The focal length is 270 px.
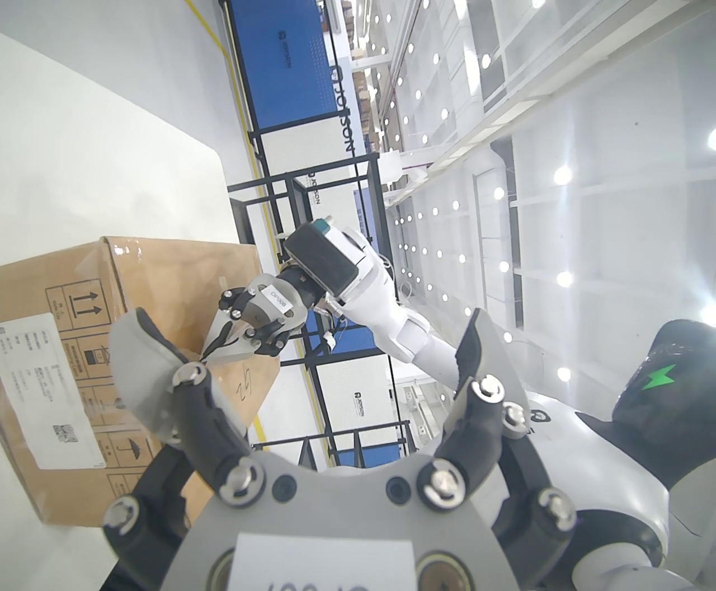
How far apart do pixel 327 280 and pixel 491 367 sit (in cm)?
15.7

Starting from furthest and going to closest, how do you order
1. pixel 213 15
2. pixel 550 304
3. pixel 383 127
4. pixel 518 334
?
pixel 383 127, pixel 518 334, pixel 550 304, pixel 213 15

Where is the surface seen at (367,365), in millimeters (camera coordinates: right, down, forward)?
(328, 854, 3506)

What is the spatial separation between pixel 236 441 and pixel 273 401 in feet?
8.63

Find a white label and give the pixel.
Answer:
(39, 387)

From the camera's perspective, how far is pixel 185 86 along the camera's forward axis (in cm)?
181.5

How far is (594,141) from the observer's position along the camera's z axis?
11.714ft

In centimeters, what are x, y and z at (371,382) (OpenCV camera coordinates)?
(39.4, 109.4, 356.7)

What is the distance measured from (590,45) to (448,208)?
3.40 meters

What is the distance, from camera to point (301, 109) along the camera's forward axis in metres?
2.77

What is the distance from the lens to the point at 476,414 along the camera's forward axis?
0.07m

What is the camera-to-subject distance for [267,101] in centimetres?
273.5

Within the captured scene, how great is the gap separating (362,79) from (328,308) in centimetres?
668.3

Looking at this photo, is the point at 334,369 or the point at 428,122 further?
the point at 428,122

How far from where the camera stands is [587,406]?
3984 millimetres

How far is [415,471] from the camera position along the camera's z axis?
5.8cm

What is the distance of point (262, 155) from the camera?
2898mm

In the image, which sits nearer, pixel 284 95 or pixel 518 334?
pixel 284 95
